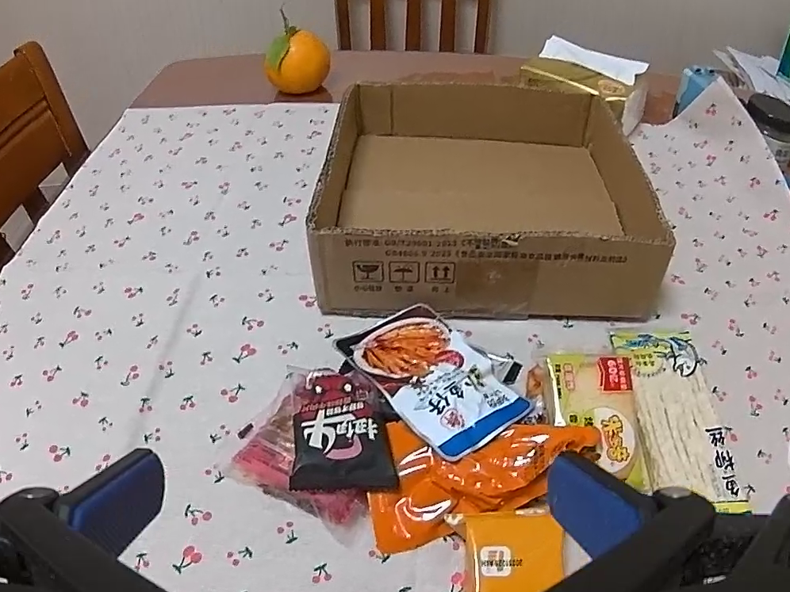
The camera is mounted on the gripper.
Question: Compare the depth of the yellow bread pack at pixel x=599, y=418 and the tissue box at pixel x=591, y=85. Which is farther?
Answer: The tissue box is further away.

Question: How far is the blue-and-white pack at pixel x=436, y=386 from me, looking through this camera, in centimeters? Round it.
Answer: Roughly 34 cm from the viewpoint.

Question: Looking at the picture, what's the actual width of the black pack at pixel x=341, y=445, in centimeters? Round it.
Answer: Probably around 5 cm.

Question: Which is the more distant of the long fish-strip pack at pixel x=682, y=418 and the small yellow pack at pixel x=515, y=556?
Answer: The long fish-strip pack sits farther back.

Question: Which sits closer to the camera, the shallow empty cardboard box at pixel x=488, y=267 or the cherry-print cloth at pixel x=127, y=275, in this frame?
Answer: The shallow empty cardboard box.

